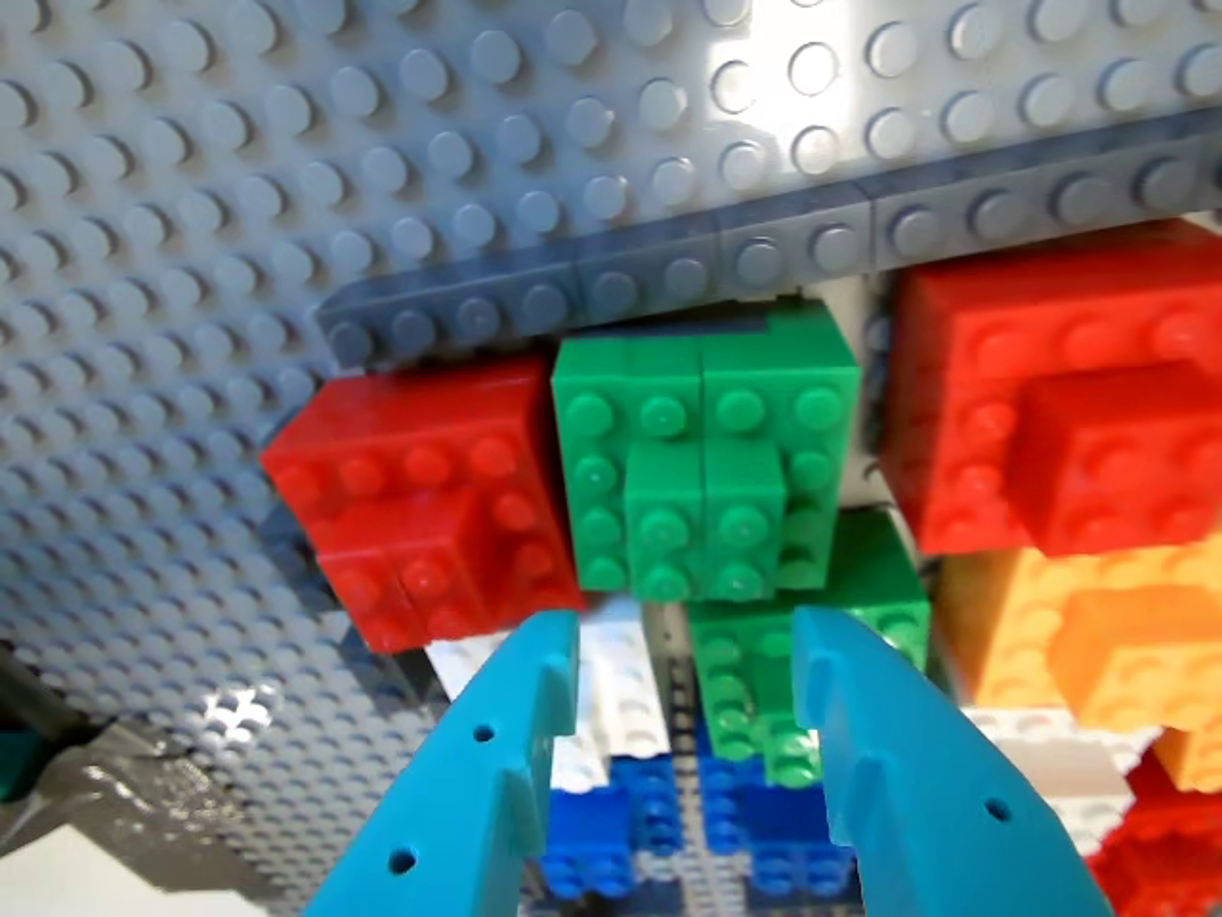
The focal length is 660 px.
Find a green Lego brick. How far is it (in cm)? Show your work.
Location: (745, 478)
Opposite edges: (742, 601), (746, 440)
Size in the image = sqrt((746 - 742)^2 + (601 - 440)^2) = 161 px
True size: about 1.6 cm
Distance = focal length * true size / size in the image = 660 * 1.6 / 161 = 6.6 cm
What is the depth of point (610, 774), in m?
0.107
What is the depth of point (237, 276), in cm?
7.9
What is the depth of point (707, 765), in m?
0.104
